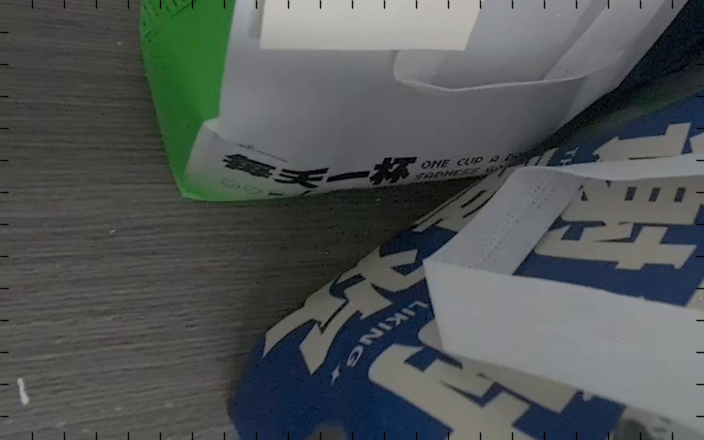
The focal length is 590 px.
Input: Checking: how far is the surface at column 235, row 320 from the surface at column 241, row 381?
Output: 2.8 centimeters
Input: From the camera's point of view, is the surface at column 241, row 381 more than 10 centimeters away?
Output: Yes
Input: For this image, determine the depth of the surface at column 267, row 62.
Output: 17.7 centimeters
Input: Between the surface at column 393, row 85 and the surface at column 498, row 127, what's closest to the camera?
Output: The surface at column 393, row 85
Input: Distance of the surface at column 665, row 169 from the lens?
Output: 17.3 centimeters
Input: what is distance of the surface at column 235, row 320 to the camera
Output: 29.5 centimeters
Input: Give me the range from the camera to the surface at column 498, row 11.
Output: 18.6 centimeters
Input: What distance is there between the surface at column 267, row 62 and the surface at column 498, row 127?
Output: 12.0 centimeters
